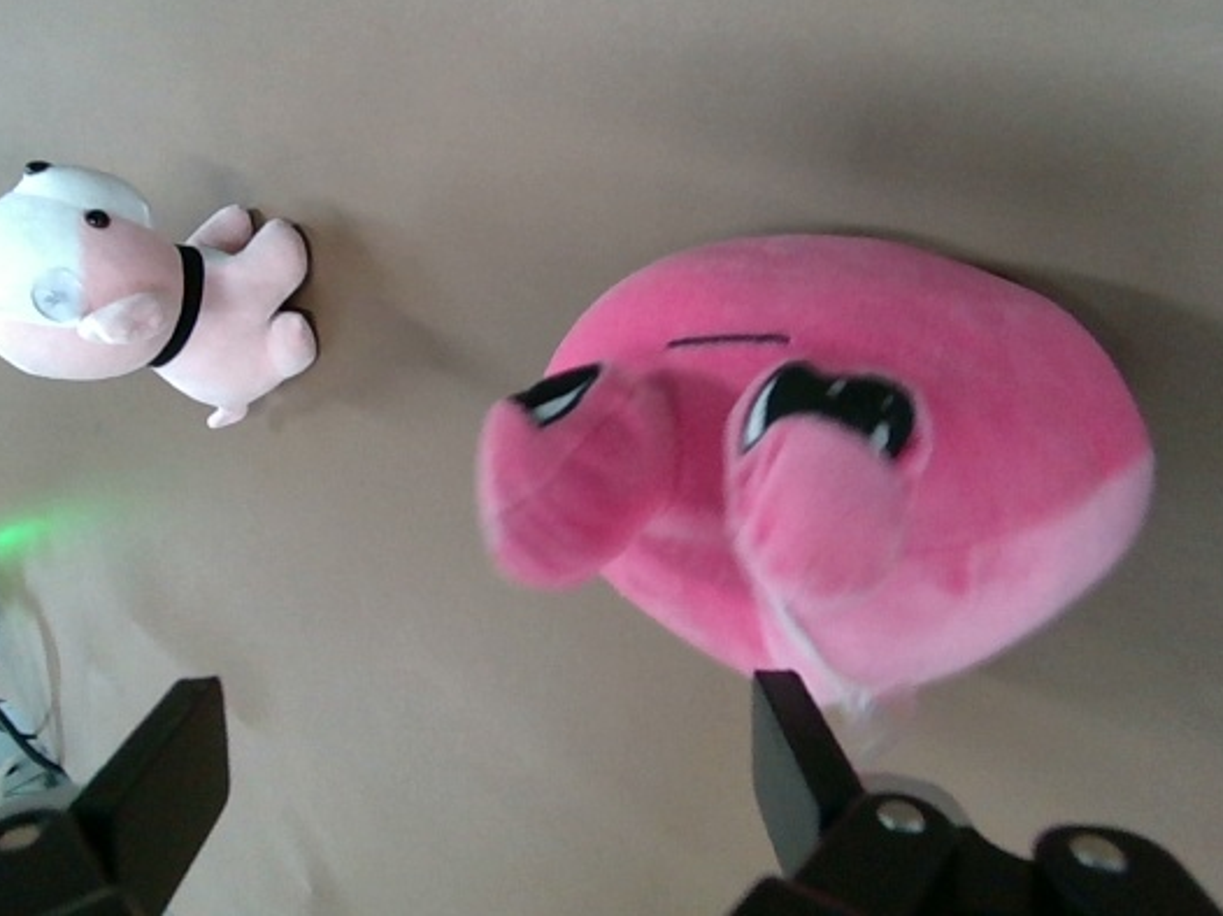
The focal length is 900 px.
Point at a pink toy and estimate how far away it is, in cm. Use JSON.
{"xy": [847, 456], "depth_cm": 22.1}
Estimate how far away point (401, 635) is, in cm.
57.7
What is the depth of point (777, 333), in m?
0.268
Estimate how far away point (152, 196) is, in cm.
64.2
